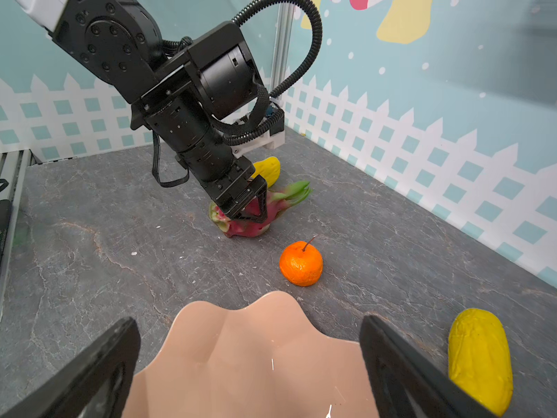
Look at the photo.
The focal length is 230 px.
Moving forward 4.4 centimeters along where it's aimed, does the hand stay short of the yellow oblong plastic mango located at [478, 351]? Yes or no? -> Yes.
Moving forward 70 centimeters along where it's aimed, does the hand stay short of the magenta dragon fruit? Yes or no? -> No.
Moving forward 9.8 centimeters along where it's aimed, does the hand stay short of the small orange? Yes or no? -> Yes.
L/R offset to the magenta dragon fruit from the tips? I need it in centimeters. A rough figure will do. Count left as positive. -> -6
For alignment with the small orange, is a rightward move of the end effector required? Yes or no? -> Yes.
Figure out if the end effector must move up or down in its own image frame to point at the yellow oblong plastic mango located at [478, 351]. -> down
Compared with the jaws, is the yellow oblong plastic mango located at [478, 351] on the left or the right? -> right
